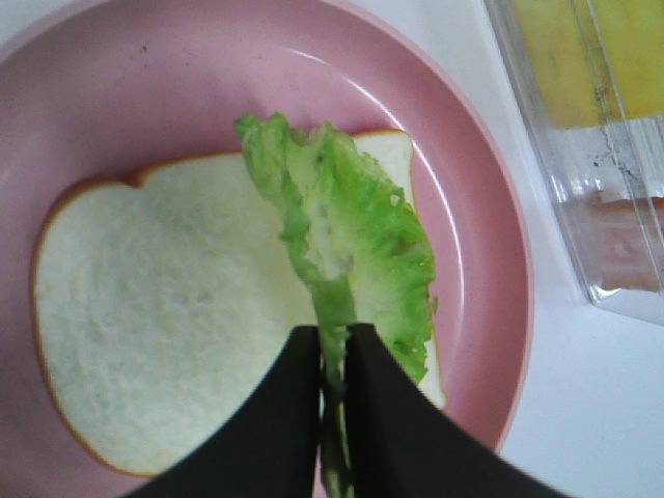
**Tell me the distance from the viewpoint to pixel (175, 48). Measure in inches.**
6.7 inches

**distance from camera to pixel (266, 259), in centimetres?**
16.6 centimetres

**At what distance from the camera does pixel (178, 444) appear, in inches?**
6.3 inches

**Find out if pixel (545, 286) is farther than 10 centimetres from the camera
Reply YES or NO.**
YES

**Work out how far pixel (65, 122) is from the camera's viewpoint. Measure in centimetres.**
16.0 centimetres

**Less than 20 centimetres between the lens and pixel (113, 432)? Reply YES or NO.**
YES

